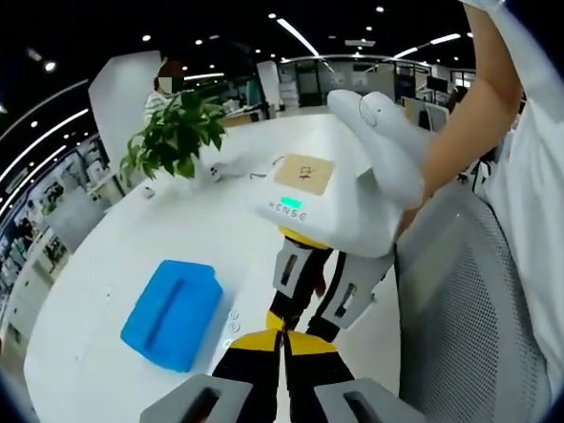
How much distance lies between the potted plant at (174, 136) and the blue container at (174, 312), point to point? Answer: The distance is about 43.9 centimetres.
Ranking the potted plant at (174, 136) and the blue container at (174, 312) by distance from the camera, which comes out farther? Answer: The potted plant is further.
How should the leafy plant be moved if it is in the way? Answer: Hold it low down by its pot and keep it upright, so the leaves aren't crushed.
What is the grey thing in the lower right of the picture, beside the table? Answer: It looks like a chair with a grey mesh surface.
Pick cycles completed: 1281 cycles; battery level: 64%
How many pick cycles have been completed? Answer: 1281 cycles
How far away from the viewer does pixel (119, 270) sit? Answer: Approximately 38.0 centimetres.
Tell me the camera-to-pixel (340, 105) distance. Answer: It's about 7.0 centimetres away.
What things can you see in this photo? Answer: There is a white table with a blue plastic-looking object, a leafy green plant, a white hand-held gripper, a grey mesh chair and someone's arm.
